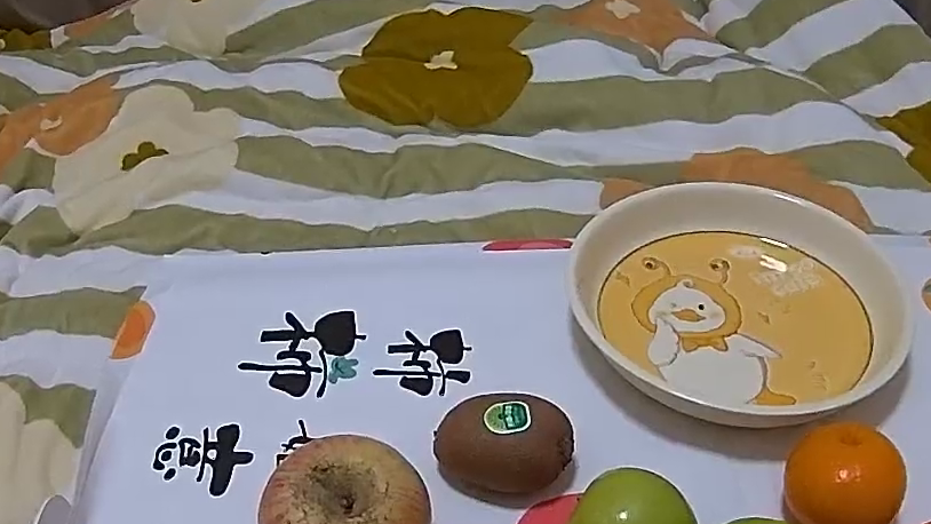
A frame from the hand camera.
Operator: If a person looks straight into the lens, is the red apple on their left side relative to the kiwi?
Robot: no
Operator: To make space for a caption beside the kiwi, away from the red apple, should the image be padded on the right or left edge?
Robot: right
